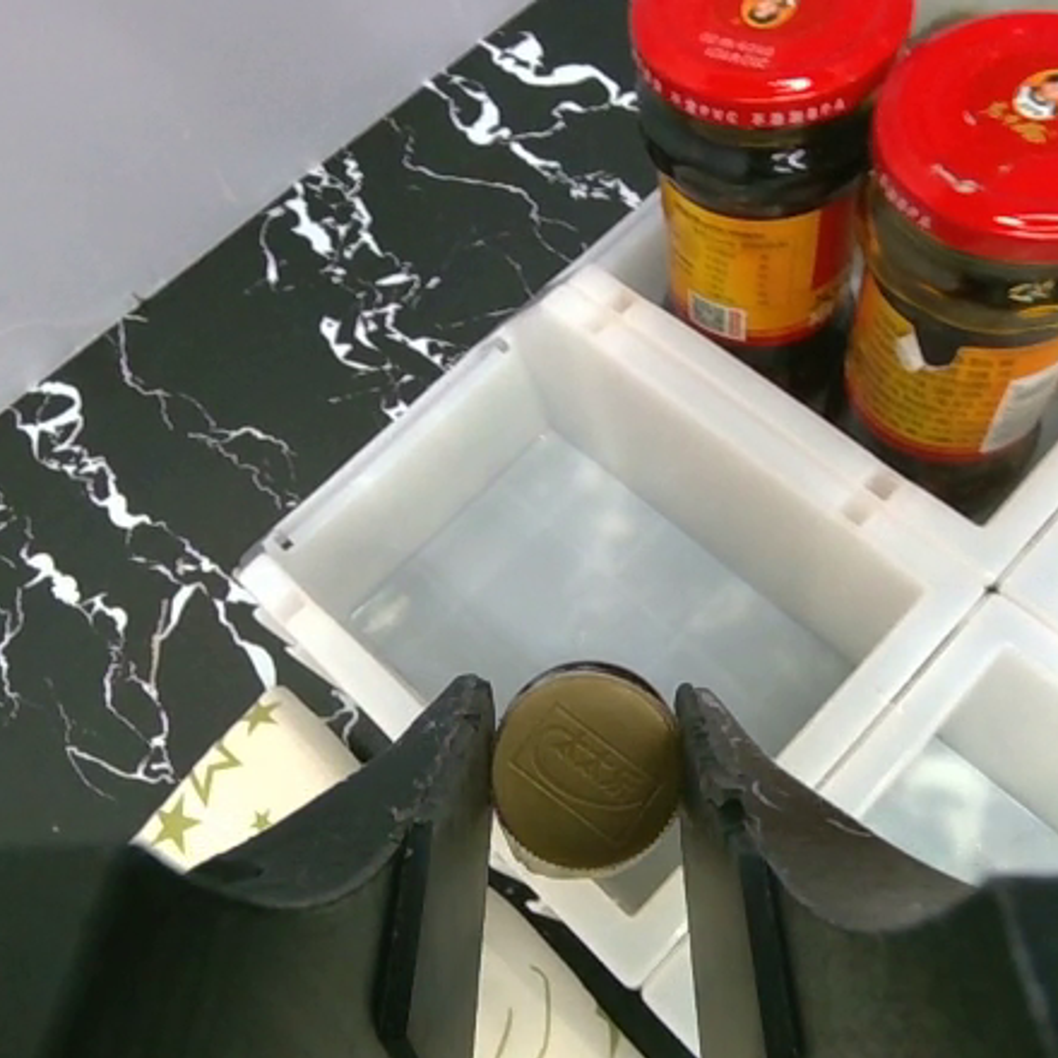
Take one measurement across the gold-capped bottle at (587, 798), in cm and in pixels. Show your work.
True size ~ 2.9 cm
Endpoints: (587, 662), (587, 876)
Size in the image = 876 - 662 = 214 px
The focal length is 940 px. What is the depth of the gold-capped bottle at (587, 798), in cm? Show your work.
Depth = focal length * true size / size in the image = 940 * 2.9 / 214 = 12.7 cm
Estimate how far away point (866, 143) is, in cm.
22.4
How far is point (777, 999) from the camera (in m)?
0.078
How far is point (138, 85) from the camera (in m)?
0.335
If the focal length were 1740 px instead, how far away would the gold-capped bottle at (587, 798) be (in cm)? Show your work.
Depth = focal length * true size / size in the image = 1740 * 2.9 / 214 = 23.6 cm
